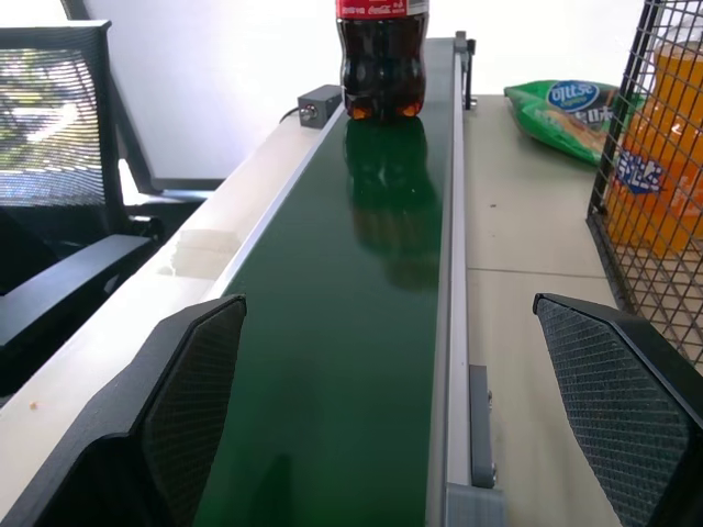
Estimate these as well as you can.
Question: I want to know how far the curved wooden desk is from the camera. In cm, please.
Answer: I can't find the curved wooden desk in this picture.

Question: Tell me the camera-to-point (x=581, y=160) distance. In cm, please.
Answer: That's 39.0 cm.

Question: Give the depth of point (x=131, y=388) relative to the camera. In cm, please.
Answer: Close to 6.2 cm.

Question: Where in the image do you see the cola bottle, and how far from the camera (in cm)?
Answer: (x=381, y=56), 27.8 cm

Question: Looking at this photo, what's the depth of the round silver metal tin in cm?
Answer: I don't see a round silver metal tin.

